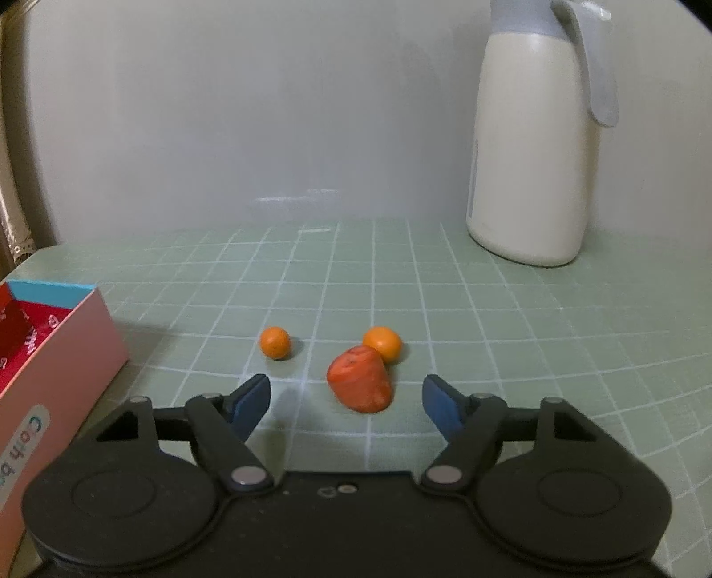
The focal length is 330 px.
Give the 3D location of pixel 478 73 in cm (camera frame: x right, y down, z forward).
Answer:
(14.3, -25.5, 28.3)

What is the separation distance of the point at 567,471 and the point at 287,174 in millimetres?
397

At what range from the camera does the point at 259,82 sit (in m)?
0.31

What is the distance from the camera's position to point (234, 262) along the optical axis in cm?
29.1

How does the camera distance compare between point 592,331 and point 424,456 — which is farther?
point 592,331

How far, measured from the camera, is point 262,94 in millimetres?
322

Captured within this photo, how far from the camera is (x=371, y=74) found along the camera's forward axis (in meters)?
0.30

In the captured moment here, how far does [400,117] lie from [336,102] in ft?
0.24

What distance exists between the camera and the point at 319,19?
266mm

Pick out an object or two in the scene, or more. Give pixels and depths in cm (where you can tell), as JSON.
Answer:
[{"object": "grey handle", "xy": [599, 82]}, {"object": "red-orange fruit", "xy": [360, 382], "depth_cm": 15.4}]

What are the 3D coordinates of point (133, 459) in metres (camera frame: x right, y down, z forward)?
(-0.046, 0.033, 0.053)

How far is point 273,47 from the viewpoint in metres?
0.29

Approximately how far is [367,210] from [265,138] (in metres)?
0.15

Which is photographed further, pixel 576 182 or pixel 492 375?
pixel 576 182

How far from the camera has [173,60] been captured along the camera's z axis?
29.3cm

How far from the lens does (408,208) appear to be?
387 millimetres

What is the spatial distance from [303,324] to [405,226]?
183 mm
